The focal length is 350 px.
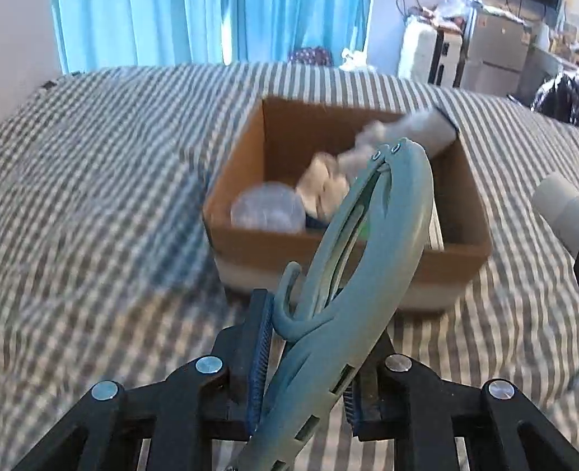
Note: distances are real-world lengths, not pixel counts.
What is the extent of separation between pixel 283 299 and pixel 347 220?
3.6cm

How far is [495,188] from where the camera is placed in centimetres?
43.1

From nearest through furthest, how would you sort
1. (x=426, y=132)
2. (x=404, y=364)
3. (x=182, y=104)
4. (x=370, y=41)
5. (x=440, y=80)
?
(x=404, y=364) → (x=426, y=132) → (x=182, y=104) → (x=440, y=80) → (x=370, y=41)

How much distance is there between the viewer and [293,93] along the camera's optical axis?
22.24 inches

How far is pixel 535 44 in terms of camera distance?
159.0 centimetres

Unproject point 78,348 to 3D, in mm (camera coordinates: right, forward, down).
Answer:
(-188, 254, 103)

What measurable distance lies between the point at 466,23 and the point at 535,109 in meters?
0.807

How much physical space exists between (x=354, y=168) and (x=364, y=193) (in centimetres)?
23.0

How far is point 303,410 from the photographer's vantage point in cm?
7.4

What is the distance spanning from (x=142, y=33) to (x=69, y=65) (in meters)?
0.416

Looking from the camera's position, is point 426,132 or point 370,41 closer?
point 426,132

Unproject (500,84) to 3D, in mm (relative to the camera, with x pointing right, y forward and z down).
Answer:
(1272, 1650, -888)

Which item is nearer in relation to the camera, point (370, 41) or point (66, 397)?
point (66, 397)

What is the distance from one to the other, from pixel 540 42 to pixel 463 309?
2342mm

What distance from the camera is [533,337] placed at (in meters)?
0.279

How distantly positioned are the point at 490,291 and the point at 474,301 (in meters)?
0.026

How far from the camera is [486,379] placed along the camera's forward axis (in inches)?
10.11

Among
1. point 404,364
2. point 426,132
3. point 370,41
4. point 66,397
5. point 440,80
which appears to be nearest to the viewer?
point 404,364

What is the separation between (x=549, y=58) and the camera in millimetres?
1497

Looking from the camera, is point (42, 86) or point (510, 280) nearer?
point (510, 280)

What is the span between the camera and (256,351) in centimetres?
8.9

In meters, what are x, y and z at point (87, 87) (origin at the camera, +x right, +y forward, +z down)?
(-0.438, 0.598, -0.307)

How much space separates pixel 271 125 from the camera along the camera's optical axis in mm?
382
